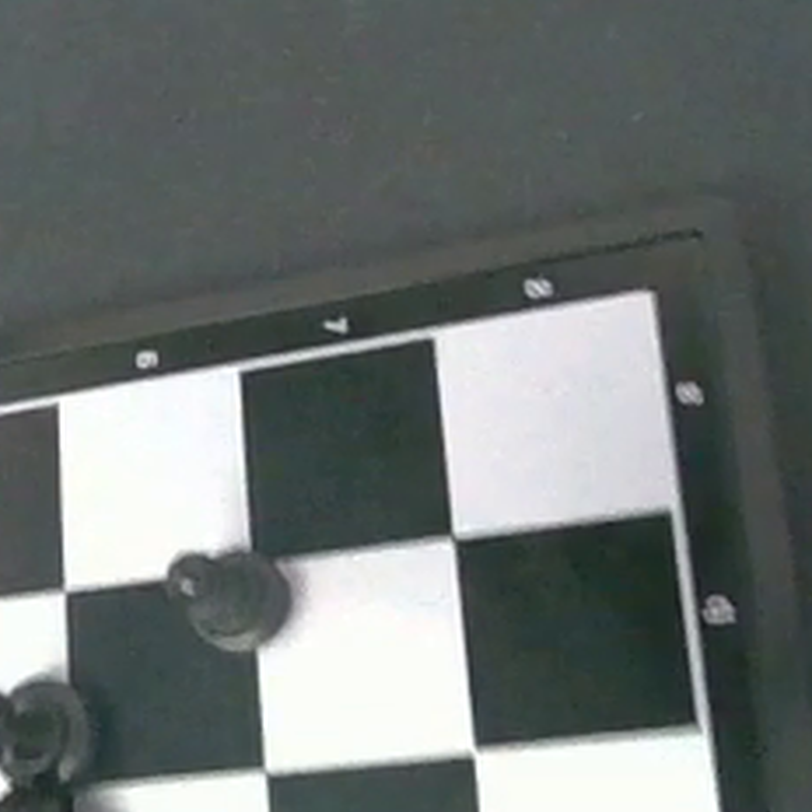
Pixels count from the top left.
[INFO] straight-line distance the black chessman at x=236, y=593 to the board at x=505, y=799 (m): 0.05
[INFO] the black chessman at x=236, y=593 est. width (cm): 2
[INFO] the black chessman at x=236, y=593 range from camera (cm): 21
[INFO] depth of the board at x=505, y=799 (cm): 19
